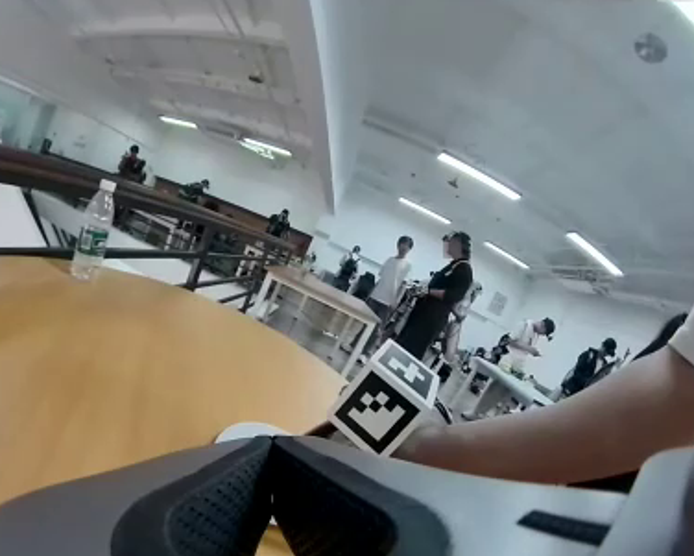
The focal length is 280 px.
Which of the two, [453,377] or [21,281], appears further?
[453,377]

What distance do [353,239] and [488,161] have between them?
2.75 meters

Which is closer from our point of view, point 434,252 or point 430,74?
point 430,74

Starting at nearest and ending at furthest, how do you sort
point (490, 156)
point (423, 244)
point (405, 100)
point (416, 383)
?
1. point (416, 383)
2. point (405, 100)
3. point (490, 156)
4. point (423, 244)

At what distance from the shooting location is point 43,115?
2.91 metres

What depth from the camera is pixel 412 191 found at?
597.4cm

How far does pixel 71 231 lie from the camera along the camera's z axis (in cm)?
334.9

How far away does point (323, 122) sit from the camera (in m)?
2.44

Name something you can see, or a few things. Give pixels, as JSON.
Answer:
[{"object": "white brim", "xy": [246, 433]}]

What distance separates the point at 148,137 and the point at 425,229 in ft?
21.79

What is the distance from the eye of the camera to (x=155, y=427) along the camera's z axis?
0.816 feet

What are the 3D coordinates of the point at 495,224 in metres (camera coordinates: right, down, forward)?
(3.228, -1.159, 6.011)

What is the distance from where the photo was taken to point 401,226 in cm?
579.0

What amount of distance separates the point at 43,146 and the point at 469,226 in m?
8.87

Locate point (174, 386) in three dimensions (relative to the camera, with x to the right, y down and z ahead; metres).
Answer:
(-0.245, 0.160, 0.334)

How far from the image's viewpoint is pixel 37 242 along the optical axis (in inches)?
76.12

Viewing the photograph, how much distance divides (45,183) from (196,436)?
24.94 inches

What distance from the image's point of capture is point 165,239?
13.063 feet
